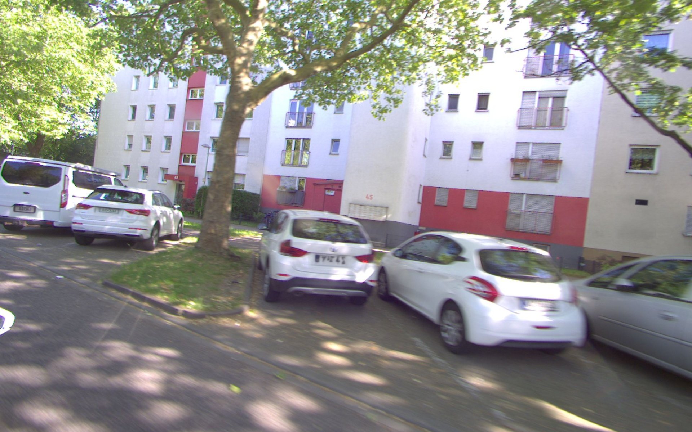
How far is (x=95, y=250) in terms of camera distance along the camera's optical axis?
29.2 feet

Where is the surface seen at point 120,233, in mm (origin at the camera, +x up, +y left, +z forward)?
(-185, 5558, 8690)

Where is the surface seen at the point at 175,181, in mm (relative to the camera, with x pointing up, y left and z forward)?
(3574, 14345, 29610)

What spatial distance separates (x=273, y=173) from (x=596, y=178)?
798 inches

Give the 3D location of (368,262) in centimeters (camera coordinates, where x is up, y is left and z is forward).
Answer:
(-56, -33, 567)

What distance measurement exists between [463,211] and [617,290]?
16534 mm

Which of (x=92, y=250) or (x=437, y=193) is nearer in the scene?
(x=92, y=250)

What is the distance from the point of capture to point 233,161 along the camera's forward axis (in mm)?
8032

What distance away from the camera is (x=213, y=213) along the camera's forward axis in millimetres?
7947

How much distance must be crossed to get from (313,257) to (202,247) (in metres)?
3.76

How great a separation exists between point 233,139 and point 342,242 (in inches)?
148

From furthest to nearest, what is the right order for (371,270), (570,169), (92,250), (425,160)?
(425,160) → (570,169) → (92,250) → (371,270)

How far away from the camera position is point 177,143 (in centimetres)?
3098

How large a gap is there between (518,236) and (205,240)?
56.7 ft

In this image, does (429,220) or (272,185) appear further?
(272,185)

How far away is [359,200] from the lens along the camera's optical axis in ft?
62.8

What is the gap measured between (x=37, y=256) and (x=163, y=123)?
28.1 metres

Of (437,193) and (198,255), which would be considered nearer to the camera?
(198,255)

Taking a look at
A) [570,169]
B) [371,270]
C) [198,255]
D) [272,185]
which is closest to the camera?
[371,270]

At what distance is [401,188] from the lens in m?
18.3

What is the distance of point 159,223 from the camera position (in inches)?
388

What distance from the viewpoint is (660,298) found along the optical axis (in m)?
4.29

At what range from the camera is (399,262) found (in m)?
6.40
